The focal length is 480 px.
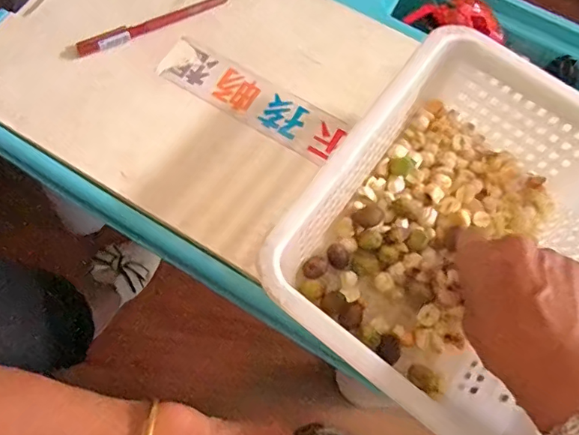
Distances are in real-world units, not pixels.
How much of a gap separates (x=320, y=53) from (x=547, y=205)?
0.239 metres

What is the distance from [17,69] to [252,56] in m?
0.223

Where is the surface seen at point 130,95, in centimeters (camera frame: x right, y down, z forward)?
(-15.0, -11.5, 42.8)

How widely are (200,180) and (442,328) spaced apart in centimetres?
22.2

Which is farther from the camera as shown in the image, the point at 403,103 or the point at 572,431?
the point at 403,103

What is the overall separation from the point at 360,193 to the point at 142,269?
47.0 centimetres

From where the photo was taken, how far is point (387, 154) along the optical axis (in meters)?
0.414

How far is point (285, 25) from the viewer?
1.547 ft

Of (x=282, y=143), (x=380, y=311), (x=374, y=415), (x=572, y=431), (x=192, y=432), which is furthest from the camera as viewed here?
(x=374, y=415)

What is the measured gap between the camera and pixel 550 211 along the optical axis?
430mm

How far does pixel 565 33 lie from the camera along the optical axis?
54.6cm

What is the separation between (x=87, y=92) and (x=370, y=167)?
265mm

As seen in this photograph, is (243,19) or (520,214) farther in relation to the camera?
(243,19)

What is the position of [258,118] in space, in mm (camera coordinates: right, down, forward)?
(-30, -91, 428)

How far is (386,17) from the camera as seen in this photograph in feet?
1.700

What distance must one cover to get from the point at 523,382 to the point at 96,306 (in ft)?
1.976

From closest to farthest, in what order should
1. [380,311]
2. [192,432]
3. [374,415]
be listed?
[192,432]
[380,311]
[374,415]

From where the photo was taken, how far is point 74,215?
691 millimetres

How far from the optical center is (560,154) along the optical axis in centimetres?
41.5

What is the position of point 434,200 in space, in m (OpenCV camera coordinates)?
(0.114, -0.015, 0.406)

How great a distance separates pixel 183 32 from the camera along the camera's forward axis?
444 millimetres

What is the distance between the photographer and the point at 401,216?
1.313 ft

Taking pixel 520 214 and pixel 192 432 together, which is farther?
pixel 520 214
